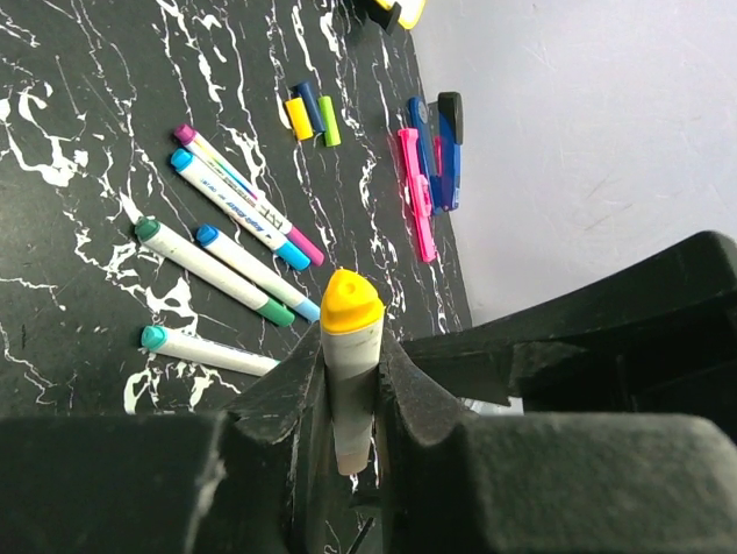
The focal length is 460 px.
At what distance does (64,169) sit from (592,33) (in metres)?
0.608

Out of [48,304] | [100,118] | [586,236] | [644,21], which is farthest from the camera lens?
[586,236]

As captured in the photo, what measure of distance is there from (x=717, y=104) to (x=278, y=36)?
51.3 centimetres

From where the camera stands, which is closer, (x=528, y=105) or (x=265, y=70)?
(x=265, y=70)

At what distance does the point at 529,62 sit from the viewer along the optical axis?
0.603m

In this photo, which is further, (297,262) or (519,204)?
(519,204)

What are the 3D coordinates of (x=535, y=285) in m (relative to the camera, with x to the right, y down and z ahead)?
(0.248, 0.013, 0.683)

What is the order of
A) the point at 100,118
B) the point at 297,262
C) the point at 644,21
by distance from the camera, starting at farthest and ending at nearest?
1. the point at 644,21
2. the point at 297,262
3. the point at 100,118

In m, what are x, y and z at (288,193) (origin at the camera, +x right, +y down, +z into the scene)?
(-0.060, -0.062, 0.341)

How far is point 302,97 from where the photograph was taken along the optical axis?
36.3 cm

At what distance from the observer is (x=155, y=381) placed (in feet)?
0.741

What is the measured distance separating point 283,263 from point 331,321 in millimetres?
237

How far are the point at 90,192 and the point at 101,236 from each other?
0.82 inches

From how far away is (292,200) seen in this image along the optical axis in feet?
1.126

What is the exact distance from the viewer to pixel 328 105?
0.386 meters

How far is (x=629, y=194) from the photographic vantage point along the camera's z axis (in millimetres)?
600

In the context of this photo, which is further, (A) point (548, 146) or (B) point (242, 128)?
(A) point (548, 146)

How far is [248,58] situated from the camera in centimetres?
31.6

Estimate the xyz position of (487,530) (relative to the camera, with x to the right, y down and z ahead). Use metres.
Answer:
(0.008, 0.017, 0.030)

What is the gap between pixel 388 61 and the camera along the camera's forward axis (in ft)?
1.761

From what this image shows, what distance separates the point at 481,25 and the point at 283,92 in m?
0.396

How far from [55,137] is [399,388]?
197 mm

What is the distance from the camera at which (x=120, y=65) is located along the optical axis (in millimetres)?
228
